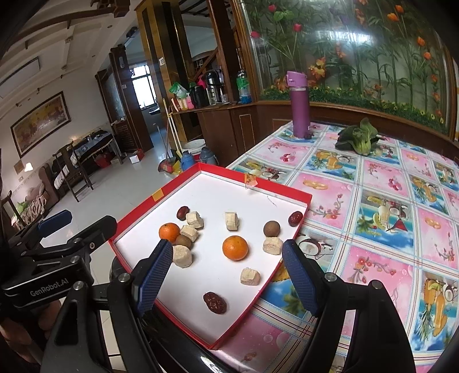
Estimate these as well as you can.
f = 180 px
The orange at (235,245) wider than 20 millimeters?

Yes.

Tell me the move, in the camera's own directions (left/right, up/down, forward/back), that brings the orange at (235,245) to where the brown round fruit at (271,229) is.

51 millimeters right, 14 millimeters up, 23 millimeters forward.

